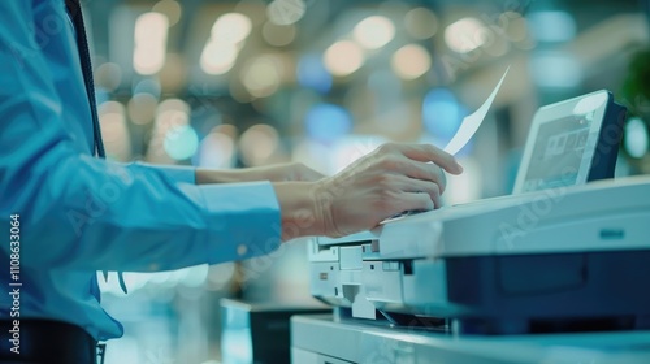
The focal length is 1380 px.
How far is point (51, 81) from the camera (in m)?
1.357
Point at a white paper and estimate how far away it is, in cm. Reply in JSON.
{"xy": [472, 122], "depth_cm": 158.8}
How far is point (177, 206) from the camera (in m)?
1.327
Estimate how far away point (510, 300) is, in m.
1.281
